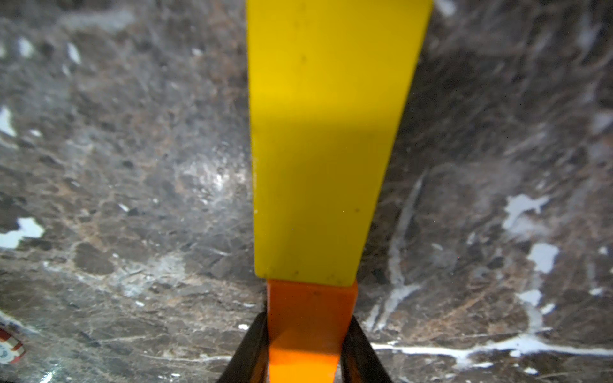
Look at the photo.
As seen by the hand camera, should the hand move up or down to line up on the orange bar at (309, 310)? up
